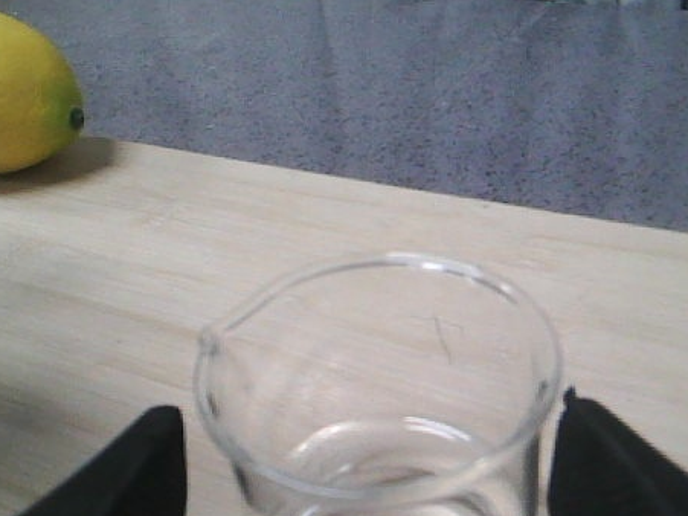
Question: Kindly provide the distance between the point at (350, 414) and the point at (467, 167). Give it in cm. Answer in JSON.
Answer: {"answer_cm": 17.8}

Question: Let me know the depth of the point at (633, 272). Give it in cm. Answer in JSON.
Answer: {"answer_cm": 21.0}

Question: Estimate, in the real 3D scene, the distance from the point at (664, 420) to the point at (633, 272). Give it in cm. Answer in JSON.
Answer: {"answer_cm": 5.9}

